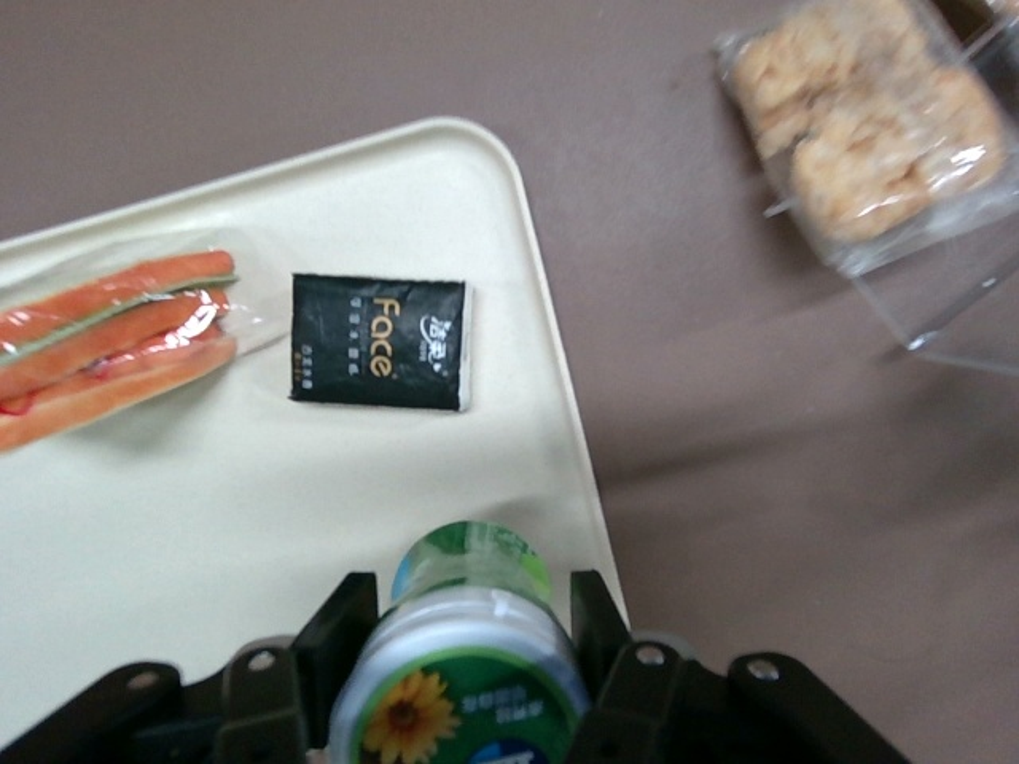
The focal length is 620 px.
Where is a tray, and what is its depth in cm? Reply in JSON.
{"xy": [182, 529], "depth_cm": 29.4}
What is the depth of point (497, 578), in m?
0.144
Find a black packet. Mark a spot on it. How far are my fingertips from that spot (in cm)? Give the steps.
Where the fingertips would meet: pixel (478, 593), depth ≈ 15.5 cm
Black packet: pixel (373, 341), depth ≈ 24.8 cm
Forward = object depth - fingertip depth = 24.8 - 15.5 = 9.3 cm
Right of the fingertips ≈ -4.8 cm
Down from the fingertips ≈ -7.0 cm
Total distance = √(forward² + right² + down²) = √(9.3² + (-4.8)² + (-7.0)²) = 12.6 cm
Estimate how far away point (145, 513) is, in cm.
29.4
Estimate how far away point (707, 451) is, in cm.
27.3
